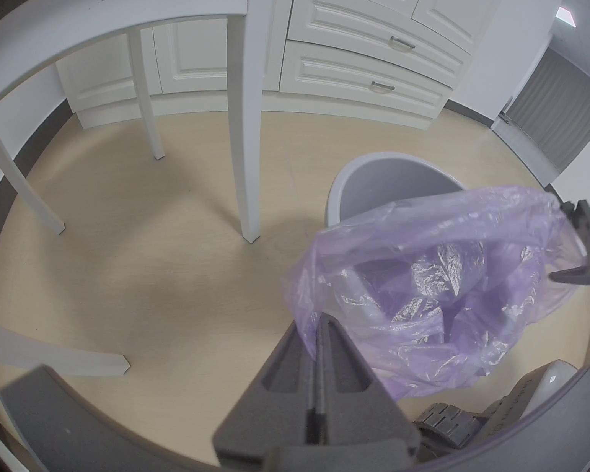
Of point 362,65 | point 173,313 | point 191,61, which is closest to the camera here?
point 173,313

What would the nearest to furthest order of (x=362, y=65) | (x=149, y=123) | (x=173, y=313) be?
(x=173, y=313), (x=149, y=123), (x=362, y=65)

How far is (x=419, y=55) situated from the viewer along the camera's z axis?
18.23 inches

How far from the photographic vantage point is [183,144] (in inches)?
19.83

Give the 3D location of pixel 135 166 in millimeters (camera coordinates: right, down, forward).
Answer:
(-442, -177, 440)

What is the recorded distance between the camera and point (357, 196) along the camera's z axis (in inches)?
8.30

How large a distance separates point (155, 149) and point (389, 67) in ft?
2.680

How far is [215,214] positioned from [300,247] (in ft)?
0.628

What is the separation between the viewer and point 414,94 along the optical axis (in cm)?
62.3

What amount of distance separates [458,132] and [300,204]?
136.0 cm

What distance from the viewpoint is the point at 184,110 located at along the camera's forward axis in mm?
578

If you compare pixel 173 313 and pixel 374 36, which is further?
pixel 374 36

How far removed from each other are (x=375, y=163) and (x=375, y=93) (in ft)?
2.211

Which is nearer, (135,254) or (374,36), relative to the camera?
(135,254)

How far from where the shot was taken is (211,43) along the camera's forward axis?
0.397 metres

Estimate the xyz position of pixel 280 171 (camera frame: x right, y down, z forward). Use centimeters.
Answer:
(-3.9, -16.7, 49.7)

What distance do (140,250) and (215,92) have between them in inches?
21.75

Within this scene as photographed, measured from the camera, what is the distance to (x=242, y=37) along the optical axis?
0.105 m

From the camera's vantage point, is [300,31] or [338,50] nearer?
[300,31]

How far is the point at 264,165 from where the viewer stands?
1.646 feet

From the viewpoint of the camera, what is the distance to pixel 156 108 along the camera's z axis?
1.747ft

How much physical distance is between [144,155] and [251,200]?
0.446m

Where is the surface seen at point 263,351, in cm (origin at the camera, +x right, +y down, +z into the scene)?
(-5.3, 18.4, 29.5)
